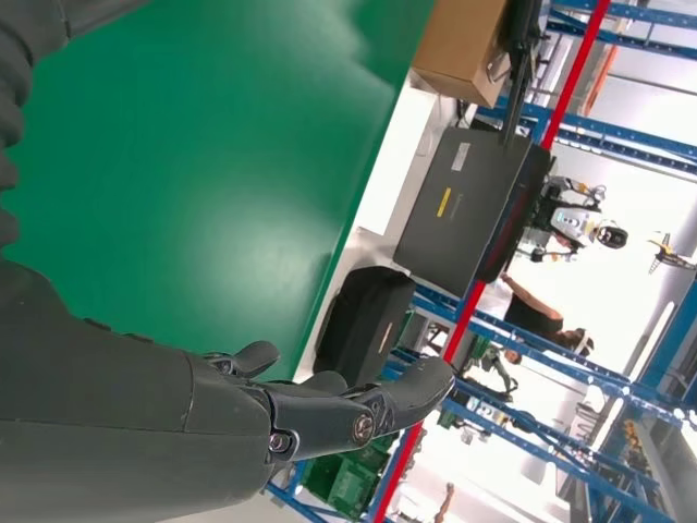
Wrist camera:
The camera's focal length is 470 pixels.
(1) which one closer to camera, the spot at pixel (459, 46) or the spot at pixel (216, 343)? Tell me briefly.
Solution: The spot at pixel (216, 343), by the look of it.
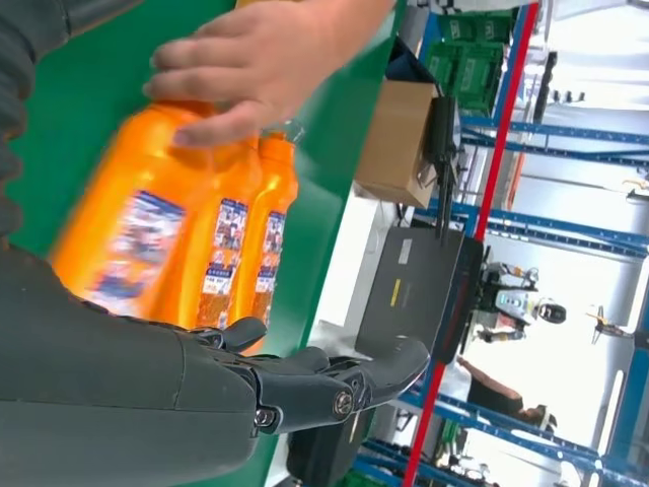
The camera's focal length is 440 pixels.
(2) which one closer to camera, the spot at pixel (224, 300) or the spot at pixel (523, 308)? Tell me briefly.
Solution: The spot at pixel (224, 300), by the look of it.
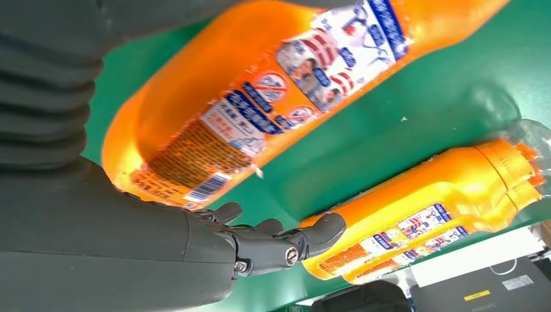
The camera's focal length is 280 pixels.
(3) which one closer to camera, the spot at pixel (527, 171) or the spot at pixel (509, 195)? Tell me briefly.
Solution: The spot at pixel (527, 171), by the look of it.
